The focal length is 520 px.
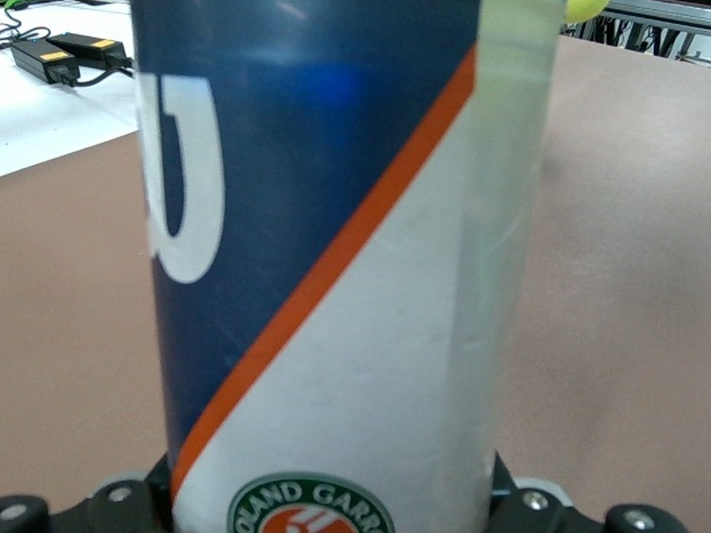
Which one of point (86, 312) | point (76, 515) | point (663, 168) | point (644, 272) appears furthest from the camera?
point (663, 168)

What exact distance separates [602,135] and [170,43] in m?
0.640

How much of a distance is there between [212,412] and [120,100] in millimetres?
672

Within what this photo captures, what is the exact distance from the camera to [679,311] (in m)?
0.370

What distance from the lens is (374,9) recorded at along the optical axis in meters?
0.066

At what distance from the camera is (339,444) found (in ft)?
0.278

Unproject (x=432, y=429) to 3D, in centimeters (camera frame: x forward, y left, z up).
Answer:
(8.7, -1.3, -2.8)

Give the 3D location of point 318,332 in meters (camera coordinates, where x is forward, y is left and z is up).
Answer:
(0.079, 0.006, -0.010)

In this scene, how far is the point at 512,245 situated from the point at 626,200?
1.558ft

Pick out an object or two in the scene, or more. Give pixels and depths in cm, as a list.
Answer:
- can (340, 273): 7.7 cm

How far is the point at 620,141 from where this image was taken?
23.59 inches

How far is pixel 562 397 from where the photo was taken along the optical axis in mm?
306

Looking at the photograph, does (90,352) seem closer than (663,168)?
Yes

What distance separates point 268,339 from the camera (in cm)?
8.1

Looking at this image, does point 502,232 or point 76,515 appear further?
point 76,515

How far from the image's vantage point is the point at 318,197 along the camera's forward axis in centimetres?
7.4

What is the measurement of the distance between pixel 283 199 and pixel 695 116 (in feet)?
2.574

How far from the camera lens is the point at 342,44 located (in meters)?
0.067
